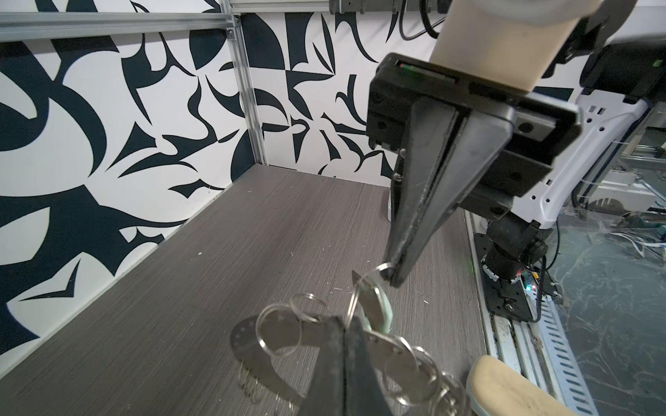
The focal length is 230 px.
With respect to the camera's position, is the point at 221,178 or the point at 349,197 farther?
the point at 221,178

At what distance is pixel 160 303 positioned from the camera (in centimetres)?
44.2

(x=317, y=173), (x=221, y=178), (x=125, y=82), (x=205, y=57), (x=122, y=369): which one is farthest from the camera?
(x=317, y=173)

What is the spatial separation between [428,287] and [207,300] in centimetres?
43.6

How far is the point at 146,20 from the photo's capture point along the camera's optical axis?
470 mm

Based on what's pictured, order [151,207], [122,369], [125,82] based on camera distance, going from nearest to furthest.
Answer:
1. [122,369]
2. [125,82]
3. [151,207]

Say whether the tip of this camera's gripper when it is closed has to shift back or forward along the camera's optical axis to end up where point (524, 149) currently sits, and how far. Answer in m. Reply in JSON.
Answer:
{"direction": "forward", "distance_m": 0.031}

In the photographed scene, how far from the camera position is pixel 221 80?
70.0cm

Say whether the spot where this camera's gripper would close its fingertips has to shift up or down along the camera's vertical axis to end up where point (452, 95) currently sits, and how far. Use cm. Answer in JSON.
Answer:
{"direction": "up", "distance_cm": 9.8}

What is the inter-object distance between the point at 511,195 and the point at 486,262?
0.416 m

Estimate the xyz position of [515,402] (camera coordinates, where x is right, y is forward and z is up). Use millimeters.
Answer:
(218, 291, -239)

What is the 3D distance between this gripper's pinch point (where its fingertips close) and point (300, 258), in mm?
448

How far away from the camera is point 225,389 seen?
33.9 cm

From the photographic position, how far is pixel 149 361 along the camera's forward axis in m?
0.367

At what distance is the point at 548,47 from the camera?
0.313 feet

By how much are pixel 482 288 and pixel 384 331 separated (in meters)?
0.468

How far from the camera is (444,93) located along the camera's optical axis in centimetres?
11.5

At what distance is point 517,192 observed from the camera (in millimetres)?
137

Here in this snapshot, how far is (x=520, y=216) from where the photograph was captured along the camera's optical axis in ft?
1.295

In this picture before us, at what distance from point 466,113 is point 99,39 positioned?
0.635 meters

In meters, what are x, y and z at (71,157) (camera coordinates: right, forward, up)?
(-0.483, 0.415, 0.068)

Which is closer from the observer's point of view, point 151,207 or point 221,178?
point 151,207

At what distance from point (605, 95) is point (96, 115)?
835mm

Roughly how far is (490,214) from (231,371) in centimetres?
41.2

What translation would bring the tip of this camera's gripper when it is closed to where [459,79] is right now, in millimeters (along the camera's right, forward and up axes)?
(61, 26, 108)

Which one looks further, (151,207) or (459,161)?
(151,207)

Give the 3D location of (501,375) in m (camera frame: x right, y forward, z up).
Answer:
(0.215, 0.314, -0.224)
